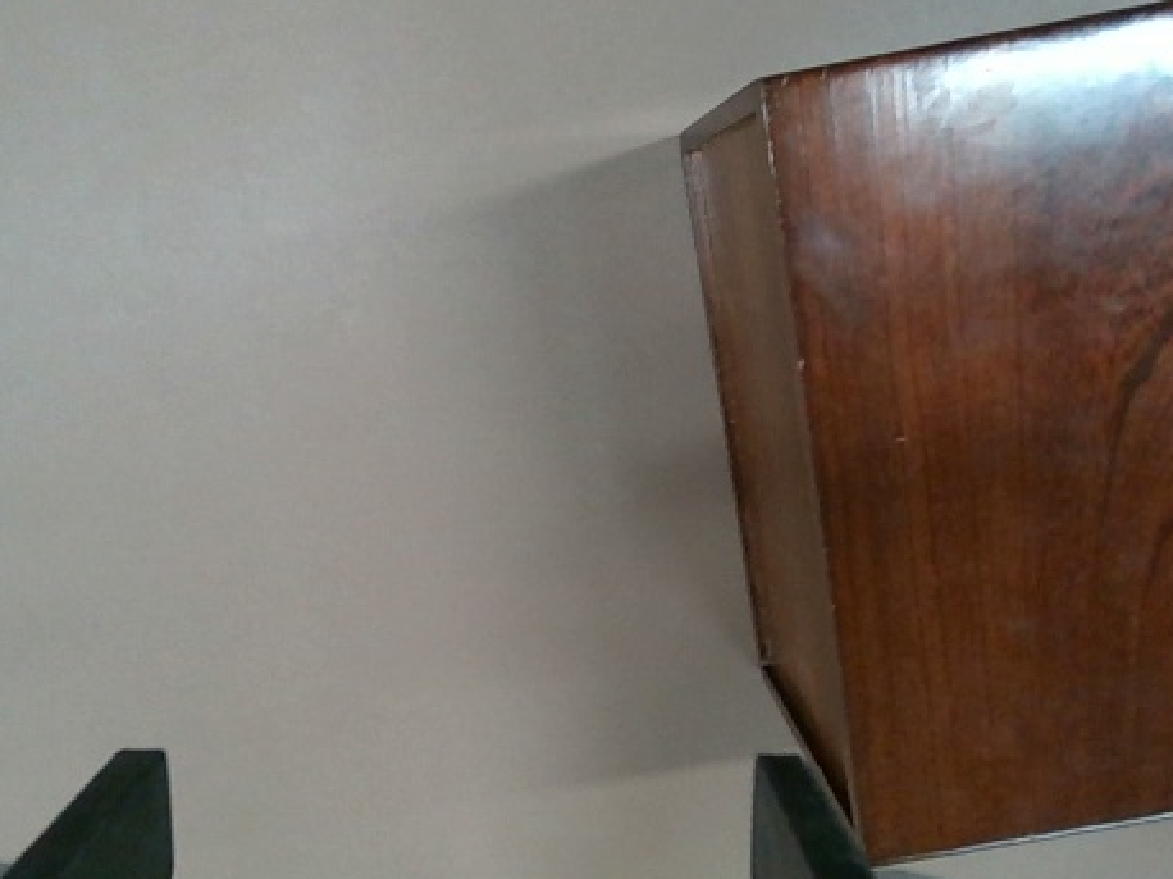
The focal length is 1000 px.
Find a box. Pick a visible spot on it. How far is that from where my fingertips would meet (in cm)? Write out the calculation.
Where the fingertips would meet: pixel (460, 806), depth ≈ 16.4 cm
Box: pixel (1053, 449), depth ≈ 40.7 cm
Ahead = object depth − fingertip depth = 40.7 − 16.4 = 24.3 cm
Right of the fingertips ≈ 22.9 cm
Down from the fingertips ≈ -5.5 cm
Distance = √(ahead² + right² + down²) = √(24.3² + 22.9² + (-5.5)²) = 33.8 cm
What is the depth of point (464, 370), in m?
0.616
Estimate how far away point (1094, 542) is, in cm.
41.4
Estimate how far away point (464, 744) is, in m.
0.661
